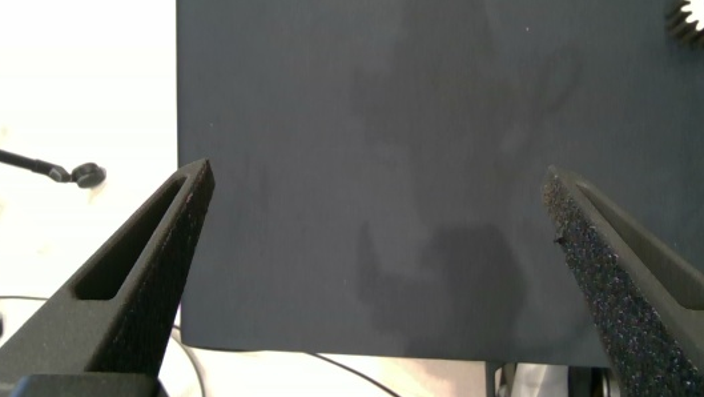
(1) From the camera, how far is point (163, 251), in cm? Answer in JSON.
Solution: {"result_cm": 9.1}
(2) Which has the larger depth value, point (531, 49) or point (39, 13)? Answer in JSON.
Solution: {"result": "point (39, 13)"}
(3) Distance from camera: which is greater, point (286, 188) or point (103, 125)? Answer in JSON.
Solution: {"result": "point (103, 125)"}
(4) distance point (286, 188) and point (266, 157)
Measure in cm. Answer in JSON.
Solution: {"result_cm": 3.3}
(5) Quick one: depth of point (458, 169), in cm? Answer in JSON.
Solution: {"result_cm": 34.4}
(6) Tell me how far into the scene point (266, 157) sits, measured from the camera. Measure in cm. Answer in JSON.
Solution: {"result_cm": 38.3}
(7) Point (103, 125) is how far from point (458, 169), in cm? Answer in JSON.
Solution: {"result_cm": 133.1}
